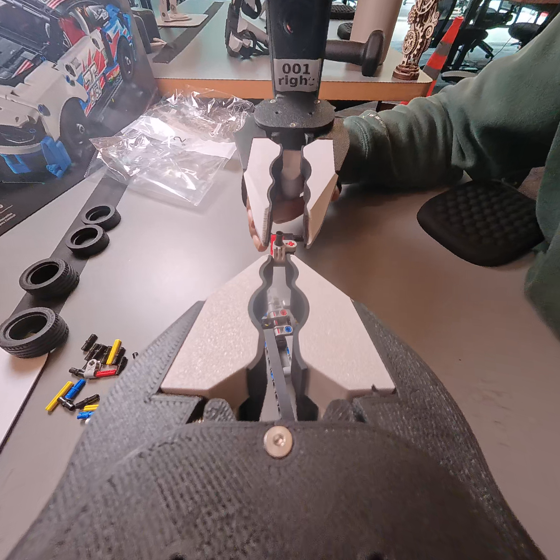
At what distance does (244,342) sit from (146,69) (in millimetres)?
581

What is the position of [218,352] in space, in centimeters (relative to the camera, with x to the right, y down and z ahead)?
(-1.9, 2.3, 7.5)

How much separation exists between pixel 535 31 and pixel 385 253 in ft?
12.875

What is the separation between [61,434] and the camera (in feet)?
0.615

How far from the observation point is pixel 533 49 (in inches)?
10.06

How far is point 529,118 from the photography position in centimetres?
26.8

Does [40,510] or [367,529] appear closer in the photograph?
[367,529]

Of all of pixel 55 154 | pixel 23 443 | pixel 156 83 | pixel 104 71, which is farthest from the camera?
pixel 156 83

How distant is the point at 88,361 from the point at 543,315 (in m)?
0.452

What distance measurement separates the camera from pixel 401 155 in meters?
0.335

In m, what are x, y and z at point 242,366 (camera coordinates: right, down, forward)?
(-0.011, 0.025, 0.070)

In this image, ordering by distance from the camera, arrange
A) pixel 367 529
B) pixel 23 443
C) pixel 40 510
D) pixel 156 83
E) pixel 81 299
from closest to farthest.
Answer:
pixel 367 529
pixel 40 510
pixel 23 443
pixel 81 299
pixel 156 83

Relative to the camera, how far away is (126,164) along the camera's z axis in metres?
0.344

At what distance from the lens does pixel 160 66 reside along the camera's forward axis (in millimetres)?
518

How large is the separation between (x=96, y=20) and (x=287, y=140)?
0.384 m

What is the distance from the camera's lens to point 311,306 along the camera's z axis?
0.094 m

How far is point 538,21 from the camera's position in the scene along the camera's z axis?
2.698m

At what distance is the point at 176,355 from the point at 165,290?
21.6cm

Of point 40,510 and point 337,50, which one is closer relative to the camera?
point 40,510

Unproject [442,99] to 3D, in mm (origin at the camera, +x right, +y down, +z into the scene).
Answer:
(225, -251, 327)

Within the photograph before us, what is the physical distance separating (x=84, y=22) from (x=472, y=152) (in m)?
0.564

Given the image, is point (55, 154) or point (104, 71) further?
point (104, 71)

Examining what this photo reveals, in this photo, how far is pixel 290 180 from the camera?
23.6 centimetres
